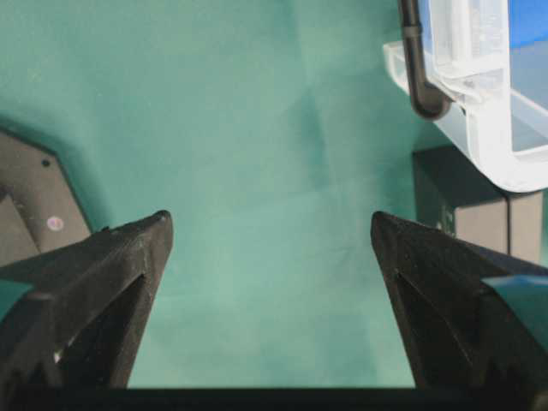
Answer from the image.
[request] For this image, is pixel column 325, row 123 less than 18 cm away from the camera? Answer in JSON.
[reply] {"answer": false}
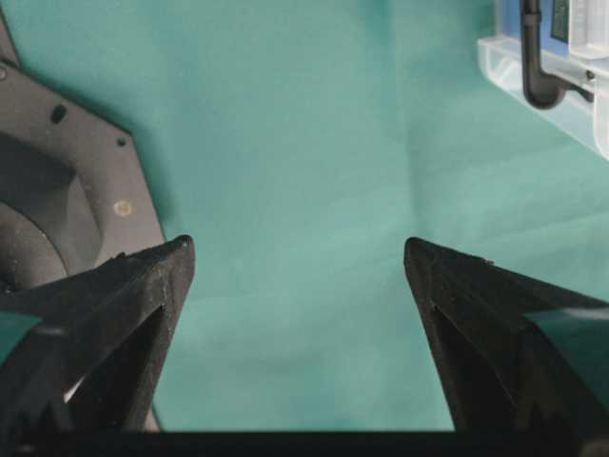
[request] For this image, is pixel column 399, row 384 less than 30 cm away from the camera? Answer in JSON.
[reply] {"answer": false}
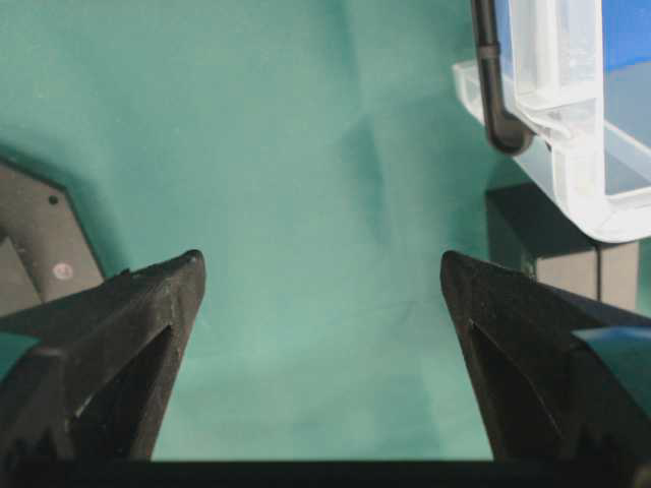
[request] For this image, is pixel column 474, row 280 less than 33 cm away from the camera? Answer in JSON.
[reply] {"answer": true}
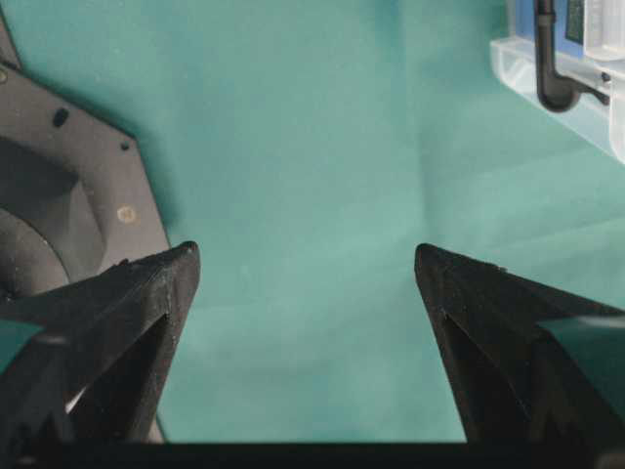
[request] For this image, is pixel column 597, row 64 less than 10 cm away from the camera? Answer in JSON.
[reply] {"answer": false}
